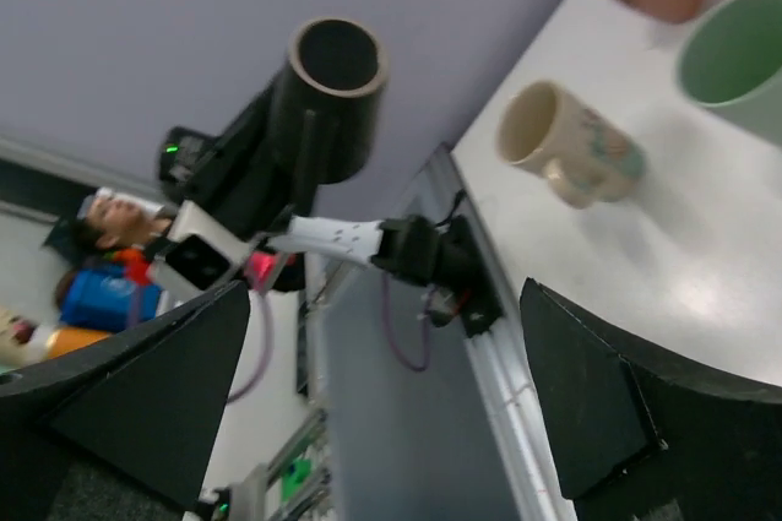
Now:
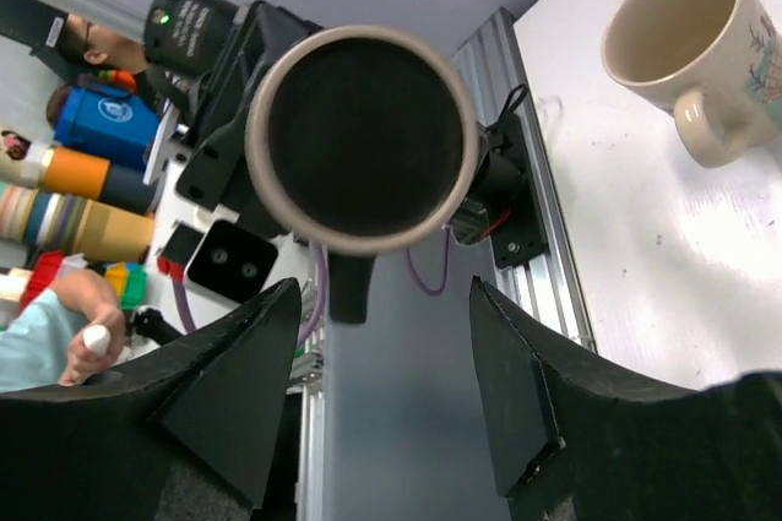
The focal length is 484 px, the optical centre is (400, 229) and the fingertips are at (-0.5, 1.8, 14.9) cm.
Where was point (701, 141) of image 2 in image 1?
[568, 192]
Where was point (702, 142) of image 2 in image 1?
[569, 192]
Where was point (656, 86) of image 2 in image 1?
[529, 161]
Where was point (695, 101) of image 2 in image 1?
[555, 166]
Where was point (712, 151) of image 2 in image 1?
[578, 197]
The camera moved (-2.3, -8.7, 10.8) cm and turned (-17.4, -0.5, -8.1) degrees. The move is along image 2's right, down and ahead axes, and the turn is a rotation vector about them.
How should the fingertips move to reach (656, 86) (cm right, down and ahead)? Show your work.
In image 1: (529, 161)
Lens distortion: small
With the camera's turn undone = (529, 161) rotated by (17.4, 0.5, 8.1) degrees = (565, 21)
Disparity in x = 565 - 656 = -91 px
Pixels from centre = 565 - 400 = 165 px
Depth = (focal length * move right - pixels from centre * move ahead) / disparity = (484 * (-2.3) - 165 * 10.8) / (-91) = (-1113.2 - 1782) / (-91) = -2895.2 / (-91) = 31.8 cm
Right of the camera ≈ 17.0 cm
Down from the camera ≈ -9.5 cm
Offset = (right, down, depth) - fingertips = (17.0, -9.5, 31.8) - (-0.5, 1.8, 14.9) = (17.5, -11.3, 16.9) cm
Between the fingers? no
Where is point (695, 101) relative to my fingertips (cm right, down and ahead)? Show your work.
In image 1: (555, 166)
Lens distortion: small
With the camera's turn undone = (555, 166) rotated by (17.4, 0.5, 8.1) degrees = (592, 31)
Disparity in x = 592 - 695 = -103 px
Pixels from centre = 592 - 400 = 192 px
Depth = (focal length * move right - pixels from centre * move ahead) / disparity = (484 * (-2.3) - 192 * 10.8) / (-103) = (-1113.2 - 2073.6) / (-103) = -3186.8 / (-103) = 30.9 cm
Right of the camera ≈ 19.1 cm
Down from the camera ≈ -8.3 cm
Offset = (right, down, depth) - fingertips = (19.1, -8.3, 30.9) - (-0.5, 1.8, 14.9) = (19.6, -10.1, 16.0) cm
Between the fingers? no
